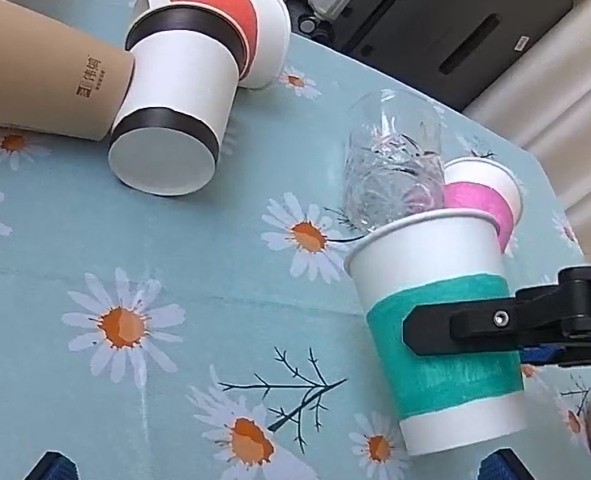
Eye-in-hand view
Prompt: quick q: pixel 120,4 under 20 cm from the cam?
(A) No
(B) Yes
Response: A

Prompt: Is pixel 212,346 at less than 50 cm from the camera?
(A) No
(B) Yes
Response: B

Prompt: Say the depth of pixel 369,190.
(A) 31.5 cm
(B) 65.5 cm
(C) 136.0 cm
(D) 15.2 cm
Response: A

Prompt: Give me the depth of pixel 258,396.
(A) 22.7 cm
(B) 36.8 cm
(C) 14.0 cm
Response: A

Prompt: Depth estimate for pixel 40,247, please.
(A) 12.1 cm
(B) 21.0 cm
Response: B

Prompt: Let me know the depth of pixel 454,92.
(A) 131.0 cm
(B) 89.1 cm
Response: A

